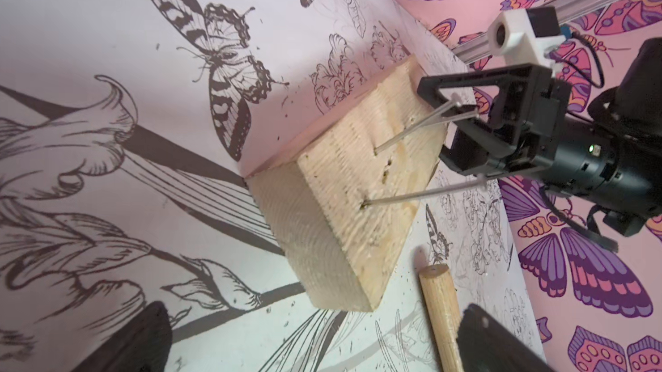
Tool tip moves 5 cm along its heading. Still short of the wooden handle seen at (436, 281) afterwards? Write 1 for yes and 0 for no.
1
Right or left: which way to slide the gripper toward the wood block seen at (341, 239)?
right
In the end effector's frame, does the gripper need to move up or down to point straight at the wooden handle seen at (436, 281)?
down
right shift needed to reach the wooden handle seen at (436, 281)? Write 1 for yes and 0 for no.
1
